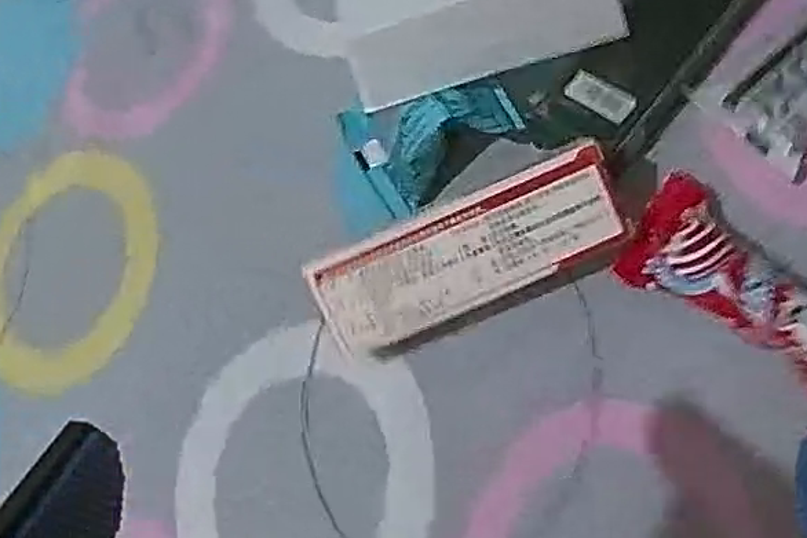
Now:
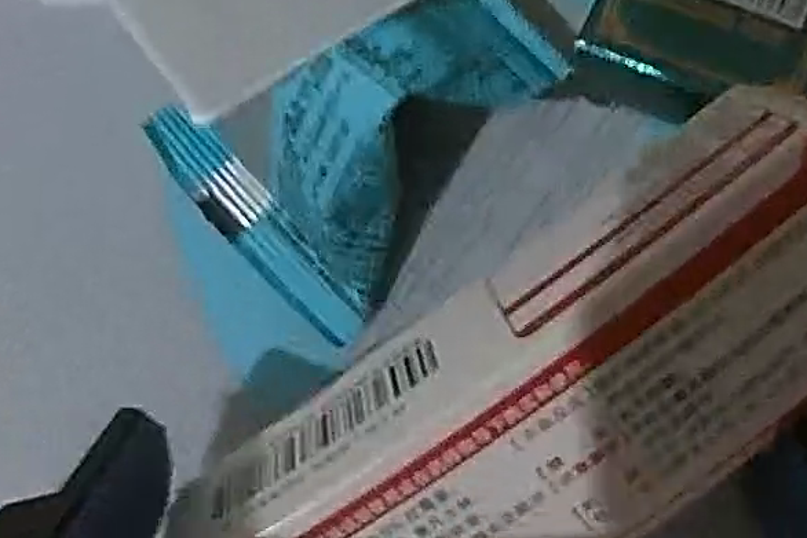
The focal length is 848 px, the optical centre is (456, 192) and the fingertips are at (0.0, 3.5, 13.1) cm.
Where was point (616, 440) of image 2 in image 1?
[490, 245]
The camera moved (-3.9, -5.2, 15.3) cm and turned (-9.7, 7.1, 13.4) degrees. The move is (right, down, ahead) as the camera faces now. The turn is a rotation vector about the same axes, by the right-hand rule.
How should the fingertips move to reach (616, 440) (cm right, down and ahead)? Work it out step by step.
In image 1: (490, 245)
Lens distortion: small
Without the rotation = (490, 245) rotated by (9.7, -7.1, -13.4) degrees = (380, 105)
Disparity in y = 105 - 440 = -335 px
Pixels from centre = 105 - 192 = -87 px
Depth = (focal length · move down - pixels from centre · move ahead) / disparity = (848 · (-5.2) - (-87) · 15.3) / (-335) = (-4409.6 - (-1331.1)) / (-335) = -3078.5 / (-335) = 9.2 cm
Right of the camera = (x - centre x) · depth / focal length = (616 - 456) · 9.2 / 848 = 1.7 cm
Down from the camera = (y - centre y) · depth / focal length = (440 - 192) · 9.2 / 848 = 2.7 cm
From the fingertips = (right, down, depth) - fingertips = (1.7, 2.7, 9.2) - (0.0, 3.5, 13.1) = (1.7, -0.8, -3.9) cm
Would closing now pinch that exact spot? maybe
